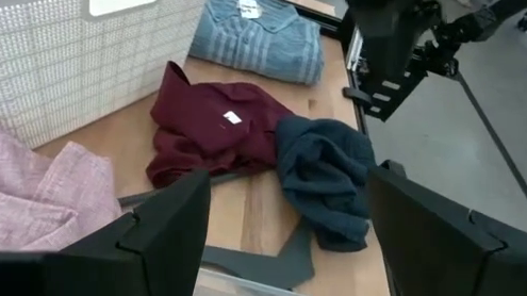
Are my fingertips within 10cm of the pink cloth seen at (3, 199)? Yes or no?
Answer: no
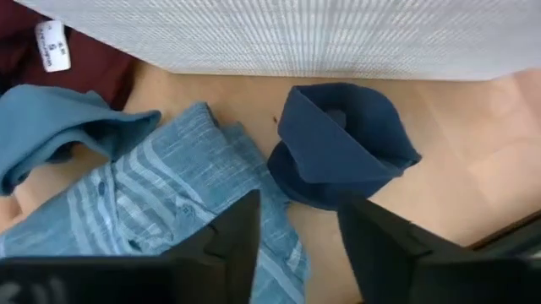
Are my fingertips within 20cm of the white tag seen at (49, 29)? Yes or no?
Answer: no
